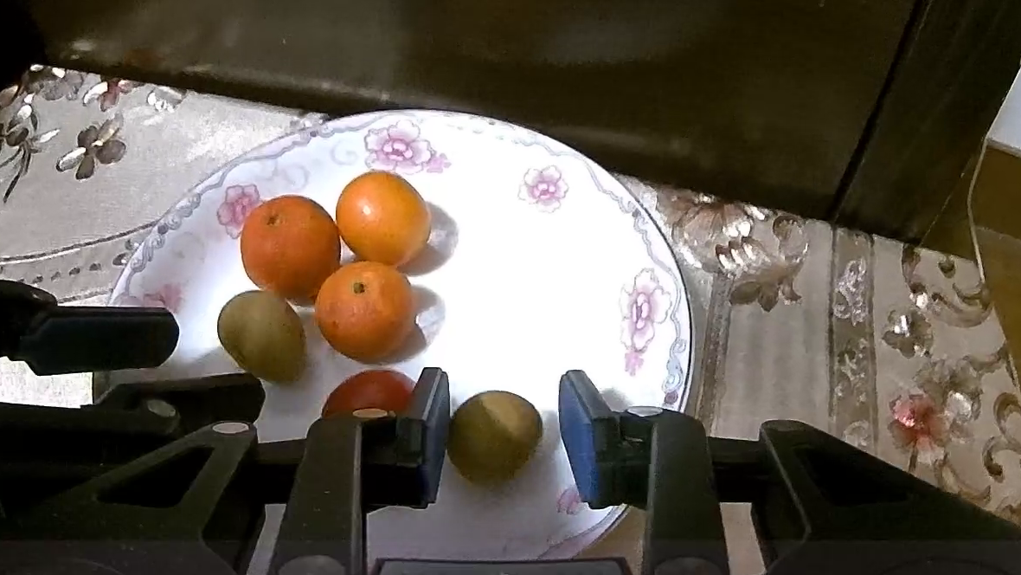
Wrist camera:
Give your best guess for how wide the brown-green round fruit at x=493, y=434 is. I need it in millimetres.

Probably around 19 millimetres.

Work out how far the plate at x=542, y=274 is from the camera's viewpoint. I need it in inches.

Somewhere near 8.4 inches.

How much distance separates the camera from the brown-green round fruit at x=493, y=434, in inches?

It's roughly 5.2 inches from the lens.

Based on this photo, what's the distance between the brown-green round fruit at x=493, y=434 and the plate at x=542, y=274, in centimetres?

Estimated: 8.8 centimetres.

